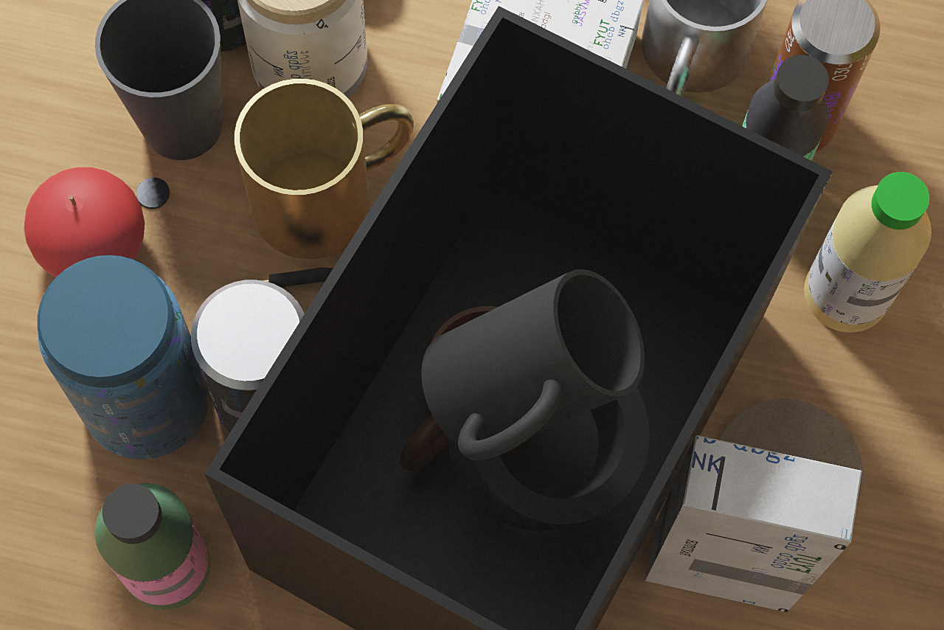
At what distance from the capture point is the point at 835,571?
110.7 centimetres

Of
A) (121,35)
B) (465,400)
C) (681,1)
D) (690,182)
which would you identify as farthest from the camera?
(681,1)

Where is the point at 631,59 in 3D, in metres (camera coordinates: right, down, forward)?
(0.107, -0.172, 1.226)

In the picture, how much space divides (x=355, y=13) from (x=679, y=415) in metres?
0.32

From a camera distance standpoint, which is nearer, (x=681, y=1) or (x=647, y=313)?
(x=647, y=313)

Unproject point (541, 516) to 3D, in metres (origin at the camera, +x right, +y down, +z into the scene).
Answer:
(0.038, 0.110, 0.996)

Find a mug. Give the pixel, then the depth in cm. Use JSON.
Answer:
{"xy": [307, 155], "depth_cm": 119.3}

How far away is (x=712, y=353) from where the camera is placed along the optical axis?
115.1cm

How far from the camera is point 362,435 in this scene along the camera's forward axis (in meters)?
1.13

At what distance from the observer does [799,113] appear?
1.07 meters

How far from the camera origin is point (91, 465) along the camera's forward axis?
1.12m

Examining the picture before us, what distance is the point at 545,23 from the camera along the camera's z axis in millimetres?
1176

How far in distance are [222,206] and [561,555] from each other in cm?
31.6

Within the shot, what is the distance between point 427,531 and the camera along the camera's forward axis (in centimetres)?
110.9

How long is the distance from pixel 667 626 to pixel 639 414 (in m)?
0.15

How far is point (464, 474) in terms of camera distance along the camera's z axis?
40.19 inches

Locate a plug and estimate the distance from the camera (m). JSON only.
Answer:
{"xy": [299, 277], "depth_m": 1.159}

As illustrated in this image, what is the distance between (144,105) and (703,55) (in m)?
0.35

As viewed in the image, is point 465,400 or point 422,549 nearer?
point 465,400
